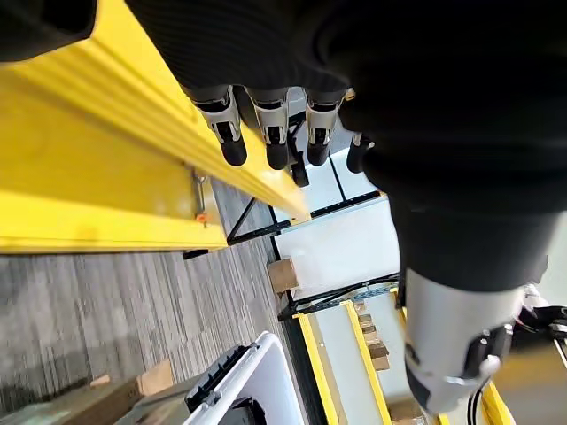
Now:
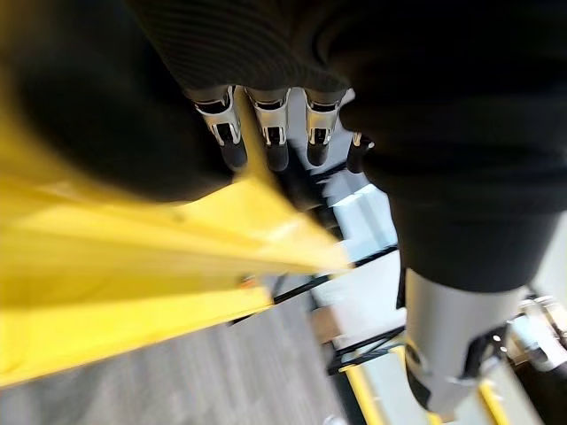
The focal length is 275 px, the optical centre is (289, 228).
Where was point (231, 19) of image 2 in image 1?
on the gripper
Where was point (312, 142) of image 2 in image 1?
on the gripper
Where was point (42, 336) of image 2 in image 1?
out of view
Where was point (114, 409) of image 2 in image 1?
[49, 310]
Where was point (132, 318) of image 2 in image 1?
[68, 212]
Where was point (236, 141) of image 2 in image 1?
on the gripper
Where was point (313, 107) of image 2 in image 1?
on the gripper
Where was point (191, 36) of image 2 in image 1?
on the gripper
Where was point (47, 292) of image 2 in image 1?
out of view
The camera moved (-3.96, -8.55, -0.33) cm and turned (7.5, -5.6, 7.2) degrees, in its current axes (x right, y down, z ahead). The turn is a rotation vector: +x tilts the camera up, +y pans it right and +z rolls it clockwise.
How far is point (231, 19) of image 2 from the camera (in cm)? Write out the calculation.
In image 1: it moves with the camera, so can't triangulate
Depth by eye ≈ 6.3 cm
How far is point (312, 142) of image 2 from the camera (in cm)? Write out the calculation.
In image 1: it moves with the camera, so can't triangulate
Depth by eye ≈ 16.0 cm
